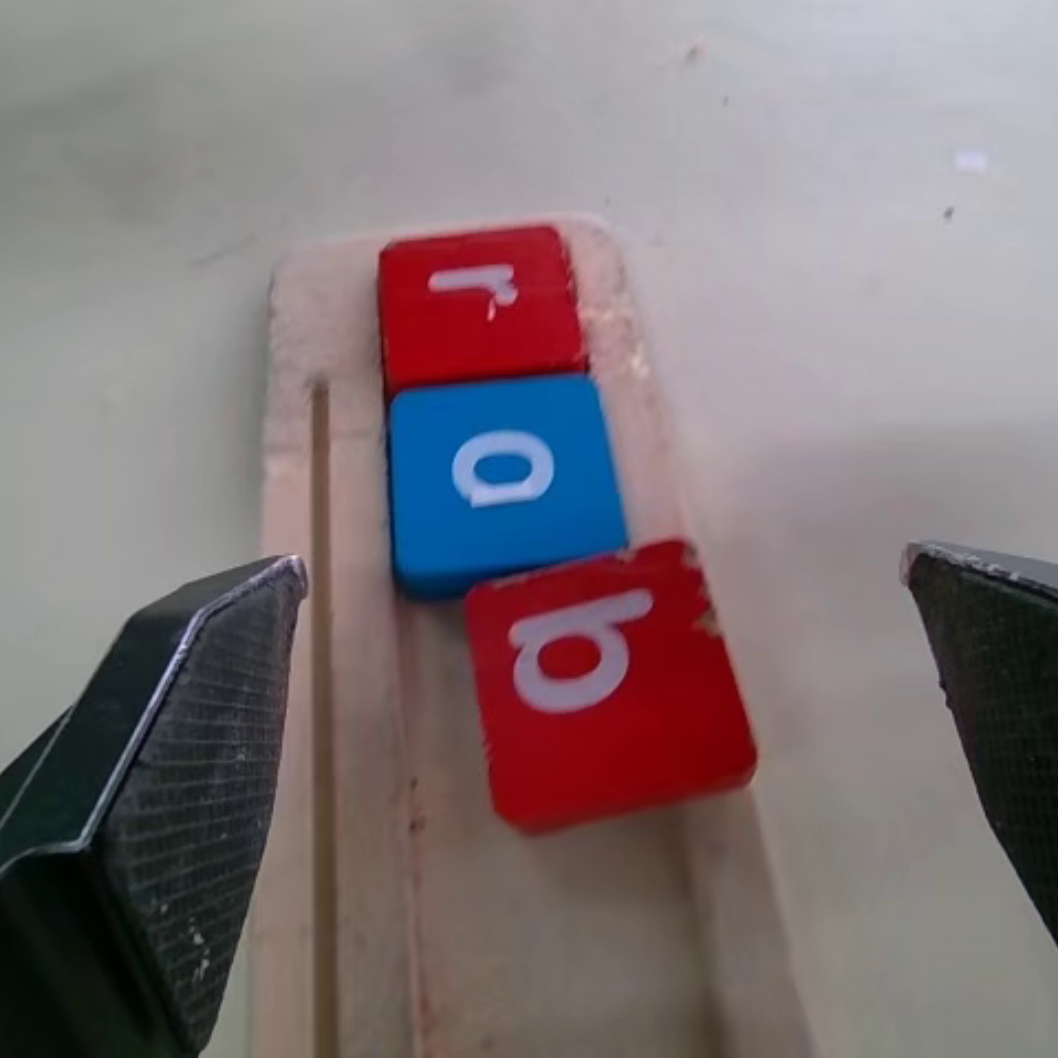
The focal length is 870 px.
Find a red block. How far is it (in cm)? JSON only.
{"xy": [607, 677], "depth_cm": 10.4}
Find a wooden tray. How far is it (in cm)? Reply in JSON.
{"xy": [338, 726], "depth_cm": 10.8}
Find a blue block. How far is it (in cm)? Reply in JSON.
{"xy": [503, 474], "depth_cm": 12.3}
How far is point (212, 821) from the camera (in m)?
0.07
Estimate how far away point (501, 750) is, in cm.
10.0
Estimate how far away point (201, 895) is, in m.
0.07
